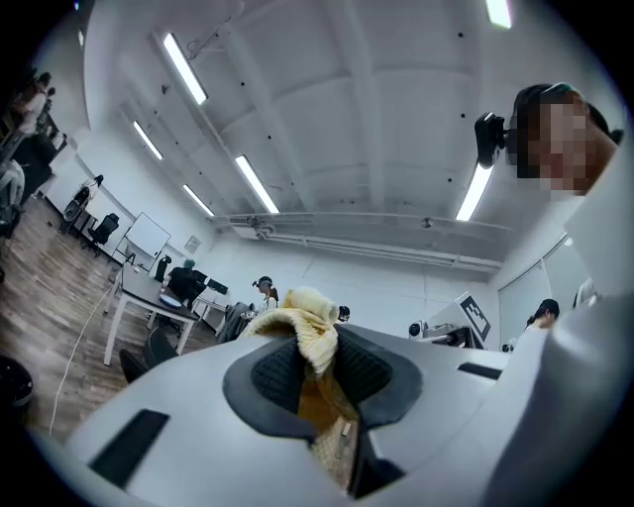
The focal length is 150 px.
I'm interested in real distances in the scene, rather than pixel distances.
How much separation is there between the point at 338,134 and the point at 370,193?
49.18 inches

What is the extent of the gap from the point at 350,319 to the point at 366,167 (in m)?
2.68

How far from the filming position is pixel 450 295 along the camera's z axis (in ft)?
7.03

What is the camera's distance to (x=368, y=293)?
104.37 inches

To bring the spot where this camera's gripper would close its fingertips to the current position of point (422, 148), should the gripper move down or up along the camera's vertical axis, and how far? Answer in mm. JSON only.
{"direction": "up", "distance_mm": 1624}

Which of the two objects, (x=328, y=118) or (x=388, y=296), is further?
(x=388, y=296)

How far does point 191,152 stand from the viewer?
8.465 feet

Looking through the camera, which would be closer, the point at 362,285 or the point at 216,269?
the point at 362,285

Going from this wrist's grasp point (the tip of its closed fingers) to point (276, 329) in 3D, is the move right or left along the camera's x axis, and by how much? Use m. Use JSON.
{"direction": "left", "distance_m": 0.035}

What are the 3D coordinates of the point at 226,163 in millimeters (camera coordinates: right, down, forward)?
(-1985, -1966, 2735)

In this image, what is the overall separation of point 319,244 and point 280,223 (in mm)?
1286

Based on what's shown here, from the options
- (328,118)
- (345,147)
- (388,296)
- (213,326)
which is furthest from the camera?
(213,326)

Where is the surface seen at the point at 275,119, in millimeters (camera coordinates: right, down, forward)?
(-659, -2187, 1925)

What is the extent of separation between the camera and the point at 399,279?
2618mm

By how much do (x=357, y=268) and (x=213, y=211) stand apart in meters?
4.39

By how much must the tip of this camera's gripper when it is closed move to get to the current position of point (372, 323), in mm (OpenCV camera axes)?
(965, 1163, 2226)

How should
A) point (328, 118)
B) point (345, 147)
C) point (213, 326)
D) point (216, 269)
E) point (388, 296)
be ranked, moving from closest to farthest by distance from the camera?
point (328, 118)
point (345, 147)
point (388, 296)
point (213, 326)
point (216, 269)

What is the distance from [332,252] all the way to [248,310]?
211.6 centimetres

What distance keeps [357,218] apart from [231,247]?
391.1cm

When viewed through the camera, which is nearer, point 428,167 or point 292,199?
point 428,167

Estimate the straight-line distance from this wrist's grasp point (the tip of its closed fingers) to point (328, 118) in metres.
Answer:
2.71

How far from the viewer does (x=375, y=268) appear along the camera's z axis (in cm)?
287.9

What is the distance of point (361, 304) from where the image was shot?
257.6cm

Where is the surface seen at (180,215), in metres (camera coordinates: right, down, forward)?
(-4.169, -1.148, 3.611)

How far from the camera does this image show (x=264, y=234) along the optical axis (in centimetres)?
373.2

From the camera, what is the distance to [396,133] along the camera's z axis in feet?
5.51

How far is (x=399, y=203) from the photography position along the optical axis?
2.68m
